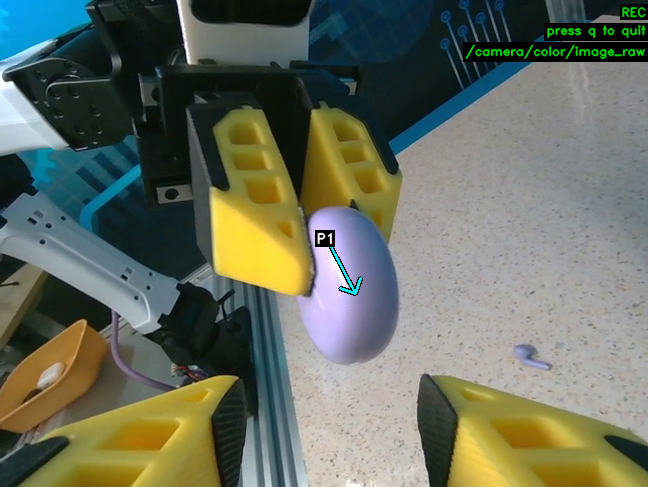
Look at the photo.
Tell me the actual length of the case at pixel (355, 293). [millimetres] approx. 45 millimeters
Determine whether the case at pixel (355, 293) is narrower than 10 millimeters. nope
